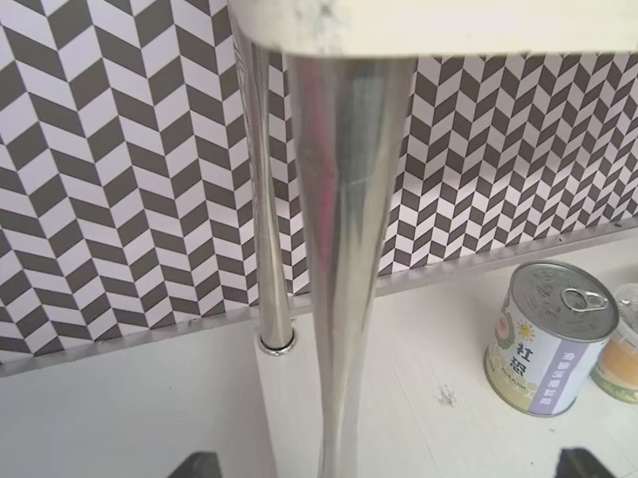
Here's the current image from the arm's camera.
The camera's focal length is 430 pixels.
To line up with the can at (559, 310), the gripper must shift right.
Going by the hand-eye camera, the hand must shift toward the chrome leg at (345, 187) up.
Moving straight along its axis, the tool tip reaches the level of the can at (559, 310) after 17.3 centimeters.
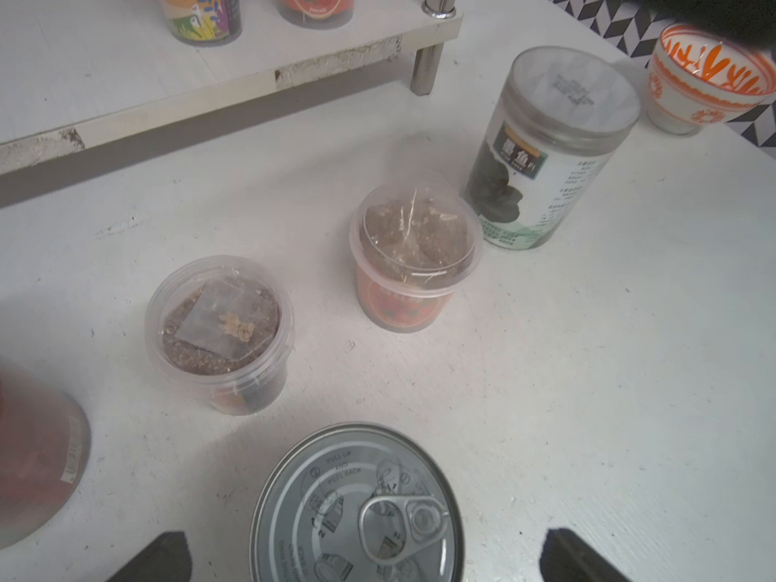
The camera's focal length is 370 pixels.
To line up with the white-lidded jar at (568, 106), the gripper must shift right.
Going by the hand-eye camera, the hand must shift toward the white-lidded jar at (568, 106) up.
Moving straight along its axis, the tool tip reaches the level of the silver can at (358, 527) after 2.6 centimeters.
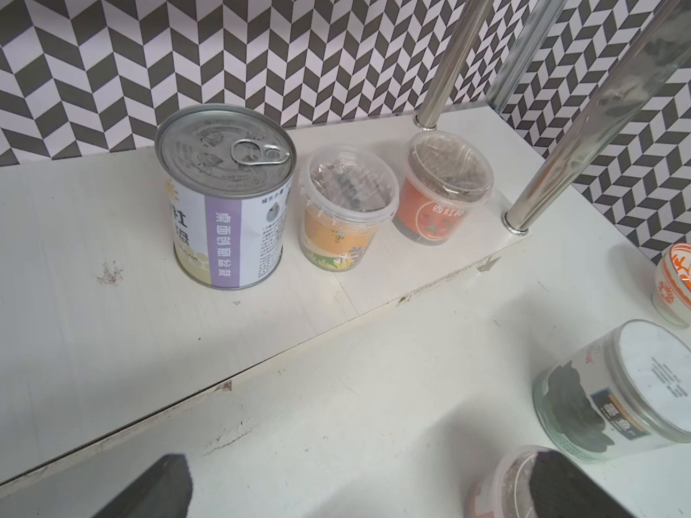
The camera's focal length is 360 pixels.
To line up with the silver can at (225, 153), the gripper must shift left.
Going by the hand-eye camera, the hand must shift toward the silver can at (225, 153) up.
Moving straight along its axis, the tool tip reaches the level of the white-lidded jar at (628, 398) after 12.6 centimeters.
